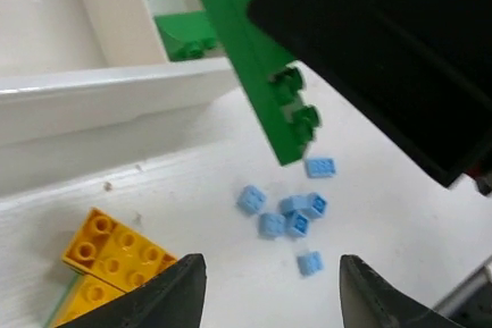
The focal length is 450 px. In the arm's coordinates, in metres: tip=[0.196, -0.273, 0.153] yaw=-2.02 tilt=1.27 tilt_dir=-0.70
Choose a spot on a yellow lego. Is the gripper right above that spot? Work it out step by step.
Yellow lego: at (105, 250)
Going straight down, the gripper lands at: (124, 301)
Gap right in the image: about -0.022 m
Gap up in the image: about 0.024 m
Image right, in the arm's axes = (cos(yaw), sin(yaw)) = (cos(-2.02), sin(-2.02)) = (-0.434, -0.901)
Image up, in the arm's axes = (-sin(yaw), cos(yaw)) = (0.901, -0.434)
Move = gap right * image right + gap up * image up = -0.022 * (-0.434, -0.901) + 0.024 * (0.901, -0.434) = (0.031, 0.009) m
Goal = tip + move = (0.196, -0.273) + (0.031, 0.009) = (0.227, -0.264) m
Length of the move = sqrt(0.031^2 + 0.009^2) = 0.032 m
Lined up (within 0.02 m)? 0.032 >= 0.02, so no
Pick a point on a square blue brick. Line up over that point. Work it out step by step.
Square blue brick: at (319, 167)
Going straight down, the gripper lands at: (124, 301)
Gap right in the image: about 0.156 m
Gap up in the image: about 0.127 m
Image right, in the arm's axes = (cos(yaw), sin(yaw)) = (cos(-2.02), sin(-2.02)) = (-0.434, -0.901)
Image up, in the arm's axes = (-sin(yaw), cos(yaw)) = (0.901, -0.434)
Move = gap right * image right + gap up * image up = 0.156 * (-0.434, -0.901) + 0.127 * (0.901, -0.434) = (0.047, -0.196) m
Goal = tip + move = (0.196, -0.273) + (0.047, -0.196) = (0.243, -0.469) m
Length of the move = sqrt(0.047^2 + (-0.196)^2) = 0.202 m
Lined up to begin with (within 0.02 m)? 0.202 >= 0.02, so no
